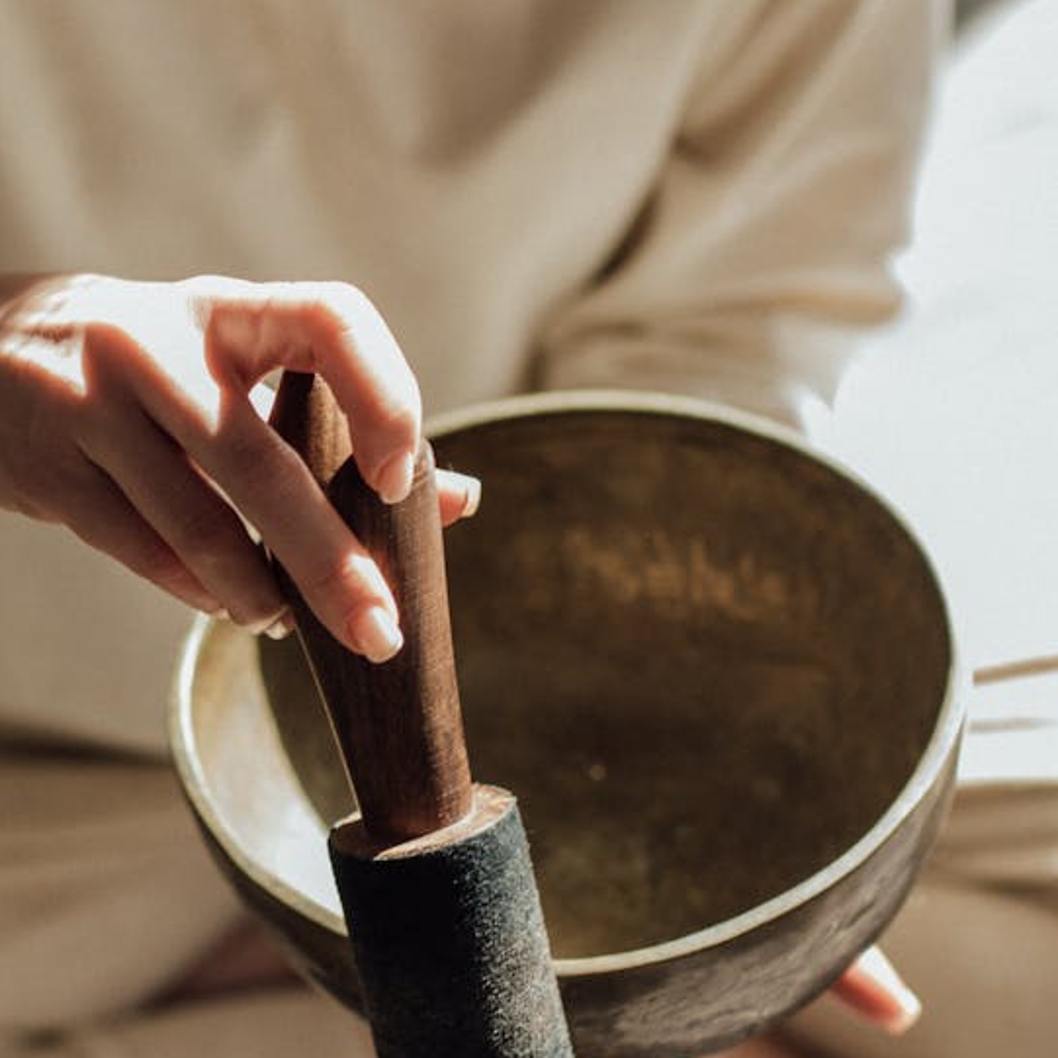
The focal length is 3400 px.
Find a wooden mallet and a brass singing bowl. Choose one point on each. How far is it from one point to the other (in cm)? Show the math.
Wooden mallet: at (429, 853), depth ≈ 68.2 cm
Brass singing bowl: at (634, 718), depth ≈ 86.1 cm
Difference in the image plane ≈ 6.3 cm
Depth difference = 86.1 - 68.2 = 17.9 cm
Straight-line distance = √(difference in the image plane² + depth difference²) = √(6.3² + 17.9²) = 19.0 cm
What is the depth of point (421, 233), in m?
0.94
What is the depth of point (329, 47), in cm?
92.3
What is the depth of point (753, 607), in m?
0.83
